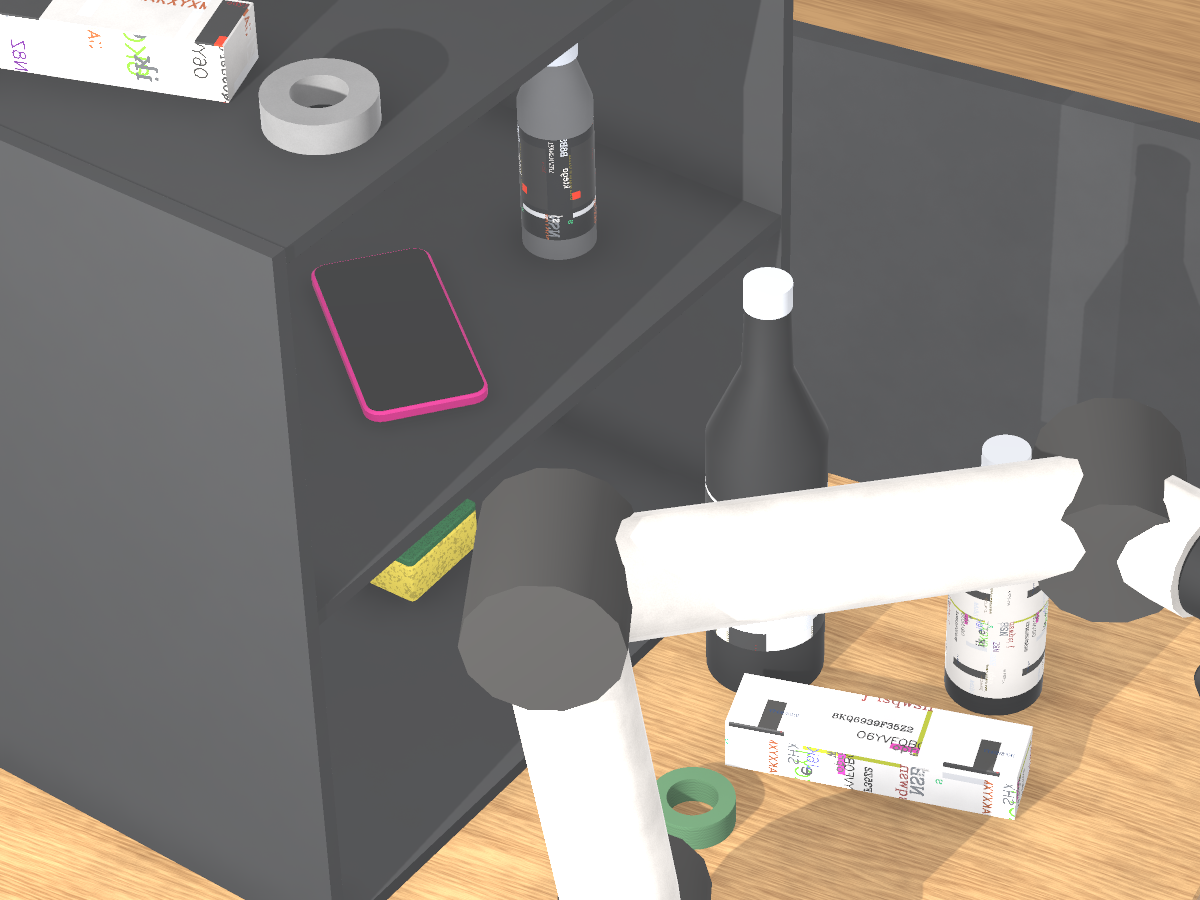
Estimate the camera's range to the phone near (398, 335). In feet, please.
8
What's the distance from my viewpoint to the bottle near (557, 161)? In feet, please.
8
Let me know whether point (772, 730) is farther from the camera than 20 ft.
no
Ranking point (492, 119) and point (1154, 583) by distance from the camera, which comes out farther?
point (492, 119)
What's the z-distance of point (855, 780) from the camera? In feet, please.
8
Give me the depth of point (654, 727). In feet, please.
8
